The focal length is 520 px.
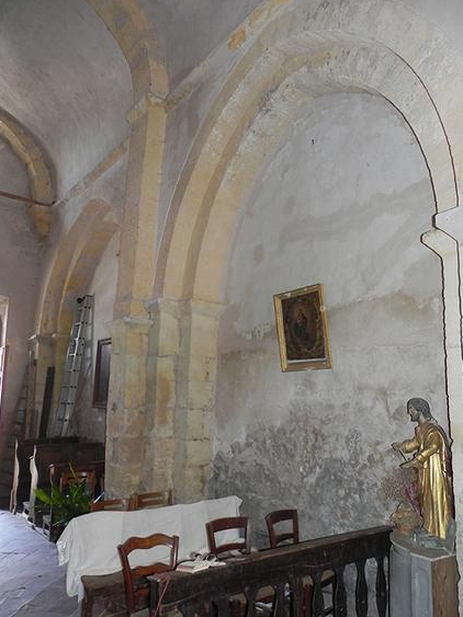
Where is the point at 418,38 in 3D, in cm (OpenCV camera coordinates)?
(120, -173, 334)

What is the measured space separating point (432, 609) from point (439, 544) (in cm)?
35

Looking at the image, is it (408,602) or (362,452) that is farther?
(362,452)

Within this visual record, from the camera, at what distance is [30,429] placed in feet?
31.5

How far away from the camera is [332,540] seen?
318 cm

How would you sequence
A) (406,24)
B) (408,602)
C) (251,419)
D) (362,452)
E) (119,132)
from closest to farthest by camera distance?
(408,602)
(406,24)
(362,452)
(251,419)
(119,132)

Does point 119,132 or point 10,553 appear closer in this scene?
point 10,553

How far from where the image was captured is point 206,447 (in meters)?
5.68

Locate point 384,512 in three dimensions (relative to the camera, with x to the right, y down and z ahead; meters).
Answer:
(1.13, 1.51, 3.81)

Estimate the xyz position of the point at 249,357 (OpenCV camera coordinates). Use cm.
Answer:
(19, 52, 544)

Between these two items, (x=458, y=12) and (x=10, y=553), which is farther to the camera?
(x=10, y=553)

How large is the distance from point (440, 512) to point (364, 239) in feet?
7.21

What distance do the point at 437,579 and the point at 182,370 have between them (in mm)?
3534

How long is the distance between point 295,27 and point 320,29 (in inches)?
14.3

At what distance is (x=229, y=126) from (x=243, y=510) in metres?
4.02

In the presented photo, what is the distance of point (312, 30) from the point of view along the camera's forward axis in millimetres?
4306

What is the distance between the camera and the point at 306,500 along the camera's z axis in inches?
179

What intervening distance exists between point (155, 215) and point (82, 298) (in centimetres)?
403

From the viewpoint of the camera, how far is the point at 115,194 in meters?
7.95

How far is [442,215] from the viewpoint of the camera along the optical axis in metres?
3.02

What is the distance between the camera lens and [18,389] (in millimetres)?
10147

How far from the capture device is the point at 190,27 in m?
6.11

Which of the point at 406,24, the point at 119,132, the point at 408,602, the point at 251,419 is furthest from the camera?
the point at 119,132
